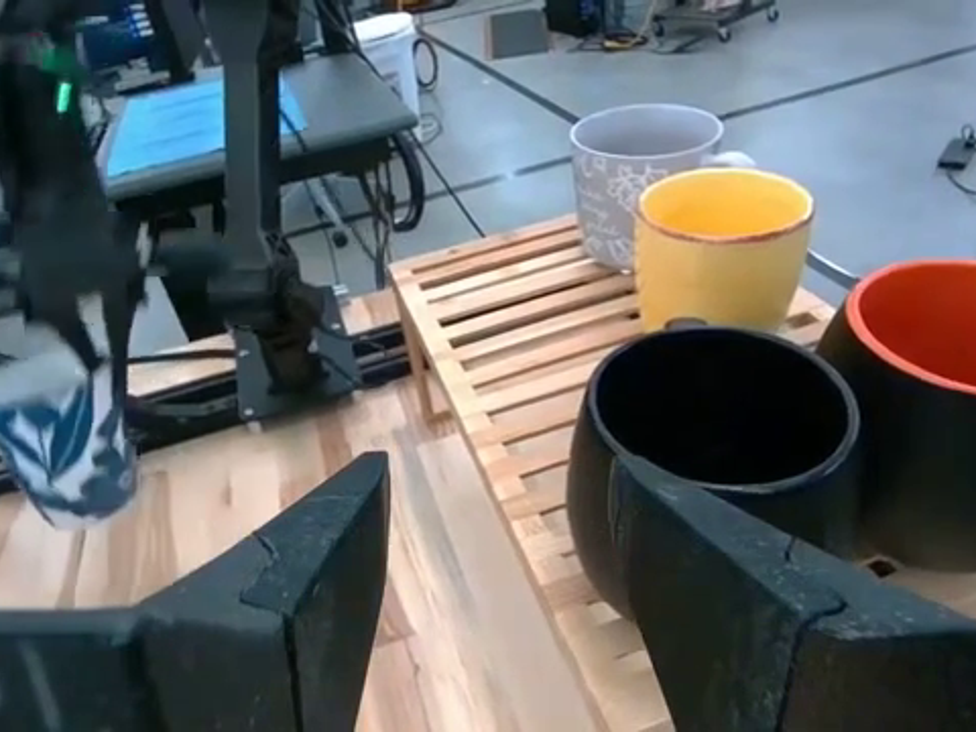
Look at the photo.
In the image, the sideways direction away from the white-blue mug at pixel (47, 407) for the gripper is right.
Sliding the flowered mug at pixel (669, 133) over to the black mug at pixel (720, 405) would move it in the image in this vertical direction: down.
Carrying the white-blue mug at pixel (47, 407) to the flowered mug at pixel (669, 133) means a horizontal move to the right in the frame.
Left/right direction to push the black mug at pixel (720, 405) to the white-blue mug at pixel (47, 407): left.
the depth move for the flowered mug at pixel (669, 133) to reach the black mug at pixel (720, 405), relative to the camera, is closer
